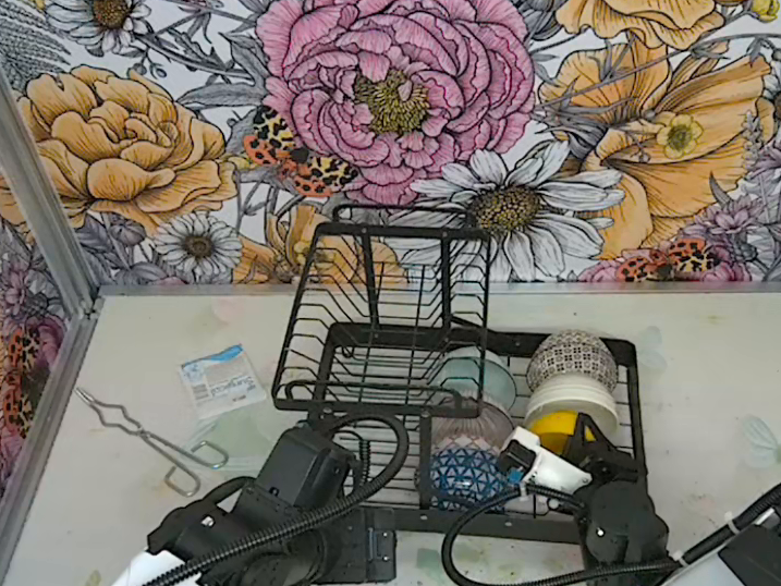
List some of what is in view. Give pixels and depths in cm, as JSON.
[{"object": "metal wire tongs", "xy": [205, 451], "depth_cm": 105.8}, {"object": "small blue white packet", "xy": [219, 381], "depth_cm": 112.0}]
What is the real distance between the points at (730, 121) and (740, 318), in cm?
29.7
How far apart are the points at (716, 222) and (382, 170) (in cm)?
48.5
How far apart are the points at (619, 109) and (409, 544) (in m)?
0.604
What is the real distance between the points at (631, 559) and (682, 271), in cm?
64.6
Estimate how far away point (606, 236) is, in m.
1.215
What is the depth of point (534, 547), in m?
0.966
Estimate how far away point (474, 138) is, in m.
1.085
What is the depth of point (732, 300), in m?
1.253
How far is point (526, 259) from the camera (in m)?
1.250
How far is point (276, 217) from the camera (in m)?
1.183
